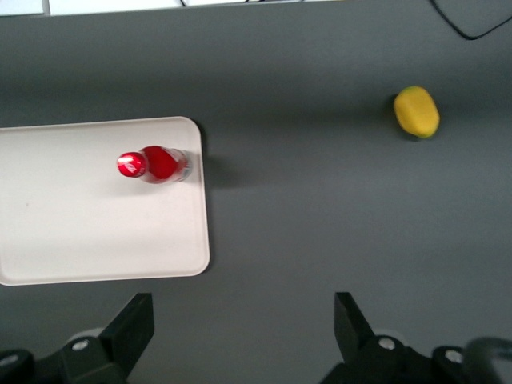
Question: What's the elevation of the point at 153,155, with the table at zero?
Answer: 13.7 cm.

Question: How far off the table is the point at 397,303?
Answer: 0.0 cm.

